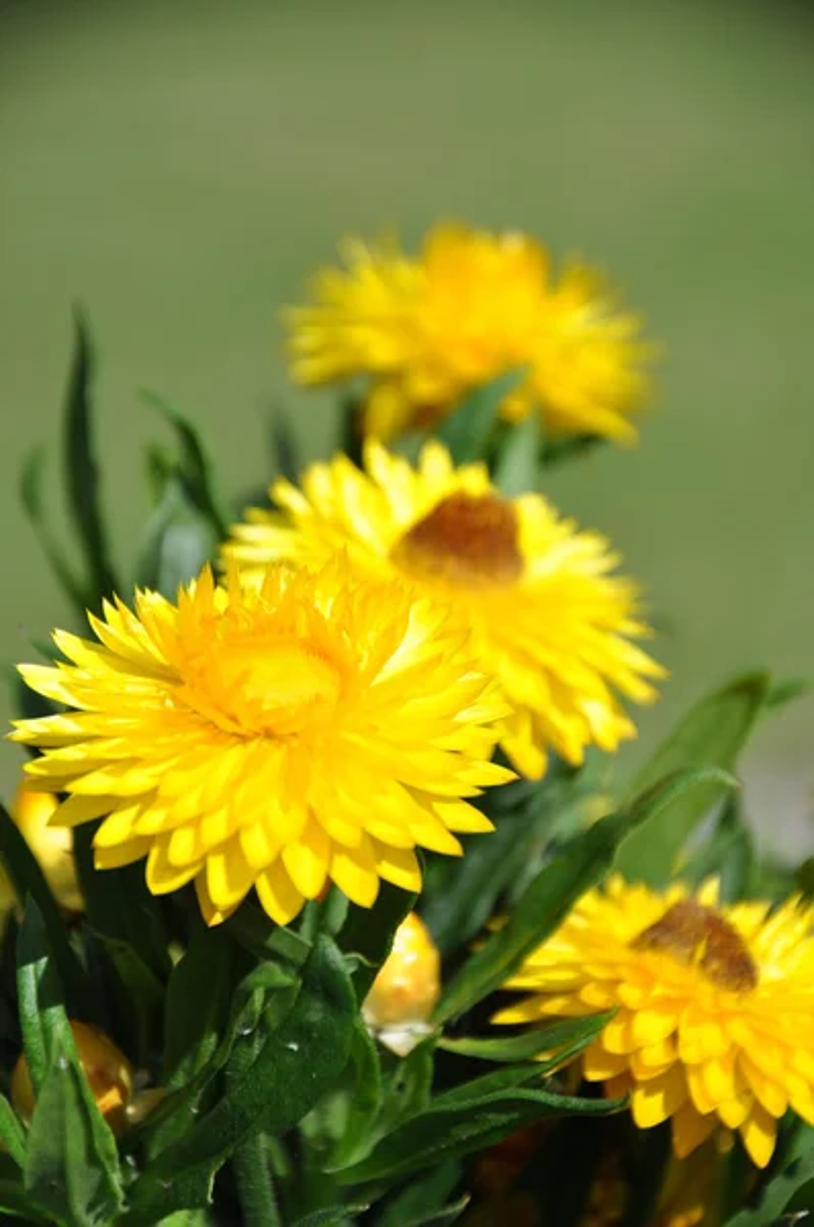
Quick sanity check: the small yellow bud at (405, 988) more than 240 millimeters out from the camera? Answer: Yes
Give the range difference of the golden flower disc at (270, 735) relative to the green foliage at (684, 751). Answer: About -66 millimeters
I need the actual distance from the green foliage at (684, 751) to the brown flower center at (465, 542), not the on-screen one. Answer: About 42 millimeters
